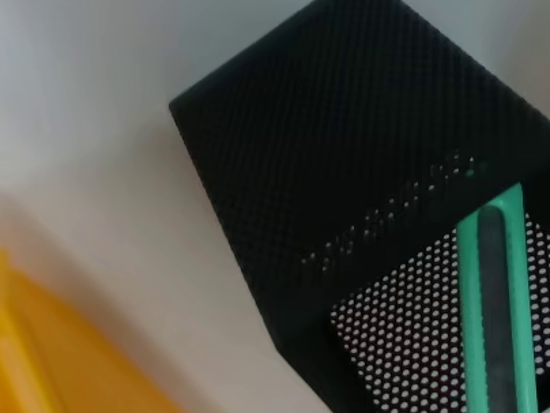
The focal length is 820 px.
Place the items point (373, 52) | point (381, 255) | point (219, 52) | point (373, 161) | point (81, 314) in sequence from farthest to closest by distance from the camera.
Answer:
point (81, 314), point (219, 52), point (373, 52), point (373, 161), point (381, 255)

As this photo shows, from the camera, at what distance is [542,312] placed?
0.22 meters

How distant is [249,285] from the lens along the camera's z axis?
176mm

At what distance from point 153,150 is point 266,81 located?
0.150 ft

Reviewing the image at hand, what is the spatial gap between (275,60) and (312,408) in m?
0.16

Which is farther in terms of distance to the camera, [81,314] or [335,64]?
[81,314]

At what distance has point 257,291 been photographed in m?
0.17

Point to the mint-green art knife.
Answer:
(503, 350)

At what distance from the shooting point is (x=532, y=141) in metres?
0.16

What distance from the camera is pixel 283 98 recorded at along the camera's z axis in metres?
0.22

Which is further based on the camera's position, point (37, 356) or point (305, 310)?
point (37, 356)

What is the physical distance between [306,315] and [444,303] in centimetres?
7.6

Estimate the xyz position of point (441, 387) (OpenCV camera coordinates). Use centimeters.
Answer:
(4.3, 4.6, 21.0)

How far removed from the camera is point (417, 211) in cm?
16.2

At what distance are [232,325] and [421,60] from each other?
5.42 inches

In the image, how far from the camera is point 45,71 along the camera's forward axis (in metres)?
0.23

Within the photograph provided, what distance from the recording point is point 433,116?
18.0 centimetres

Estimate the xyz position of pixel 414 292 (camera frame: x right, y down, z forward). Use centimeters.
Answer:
(3.9, 2.4, 23.1)
